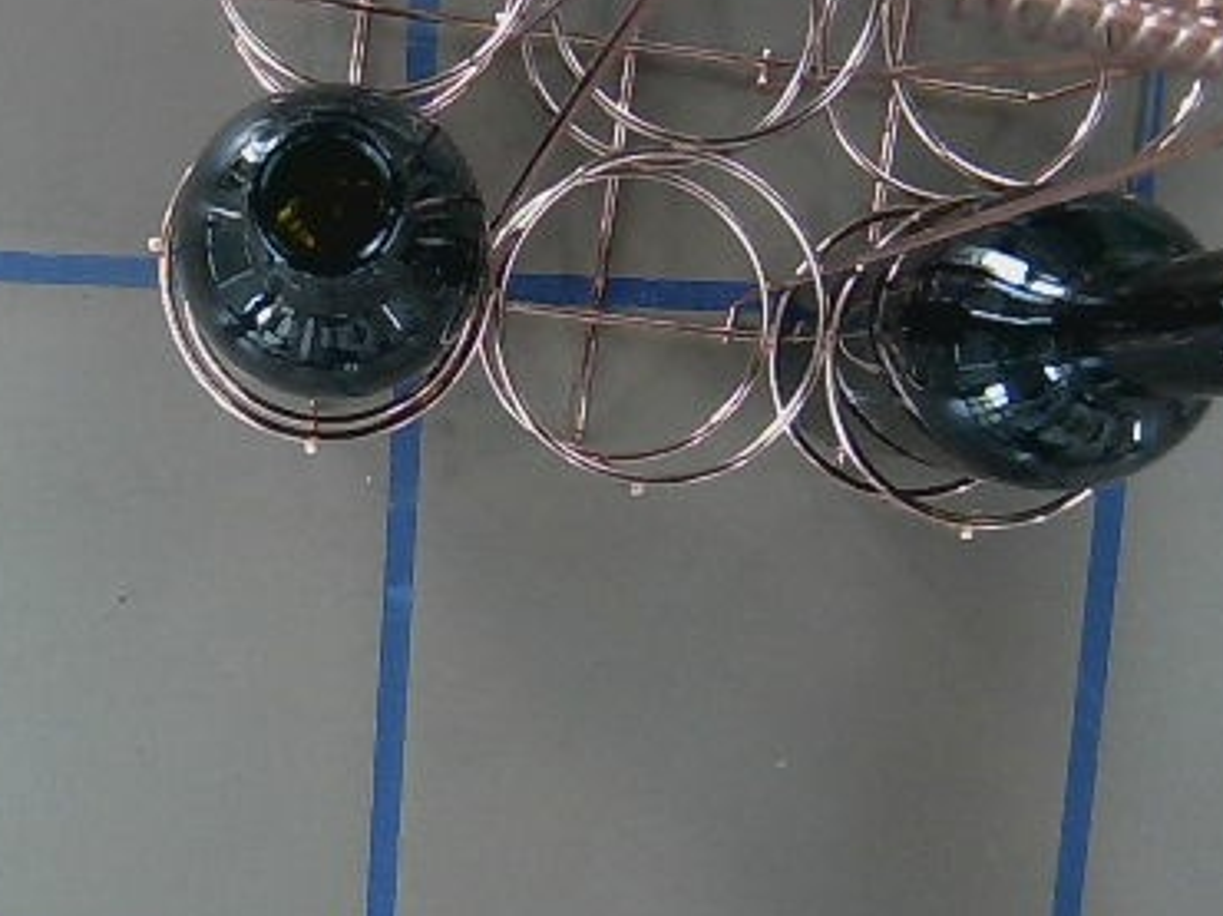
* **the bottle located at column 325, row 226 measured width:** 69 mm
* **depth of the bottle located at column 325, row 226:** 250 mm
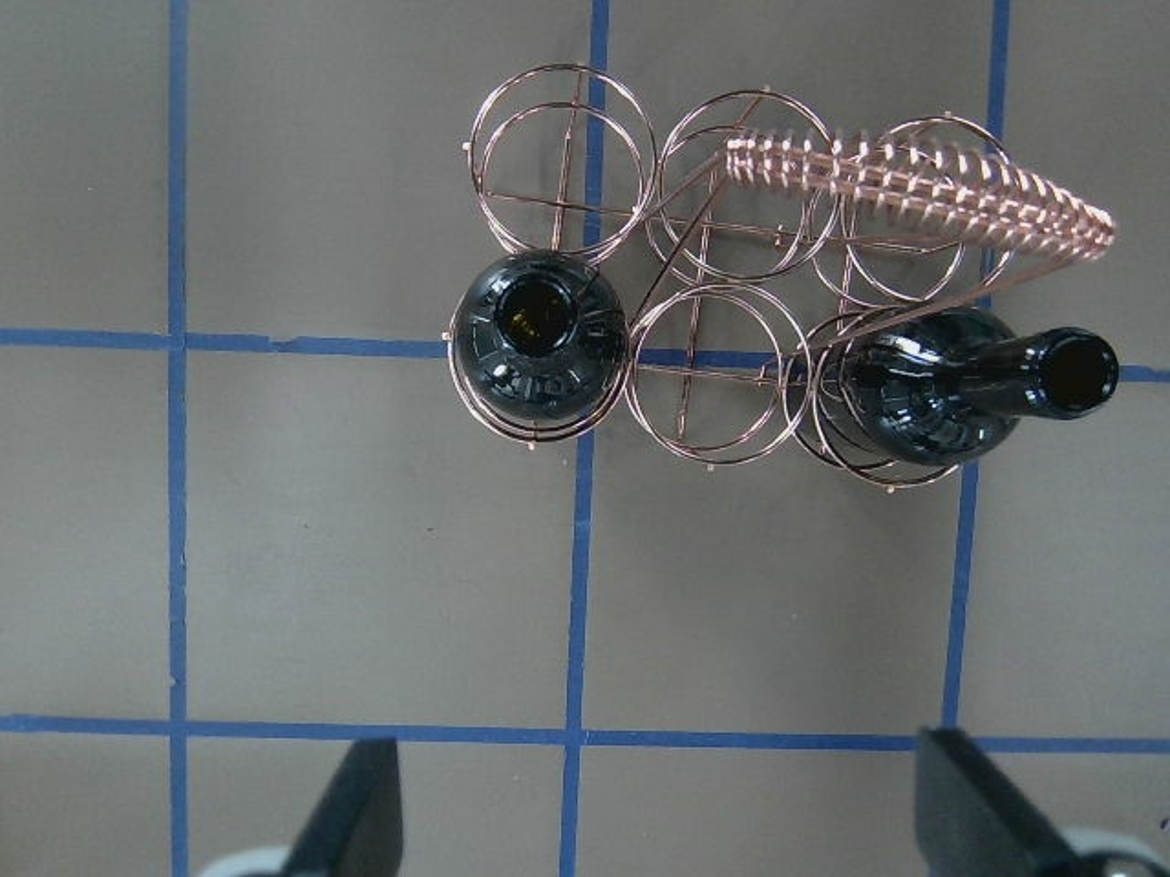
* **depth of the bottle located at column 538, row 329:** 254 mm
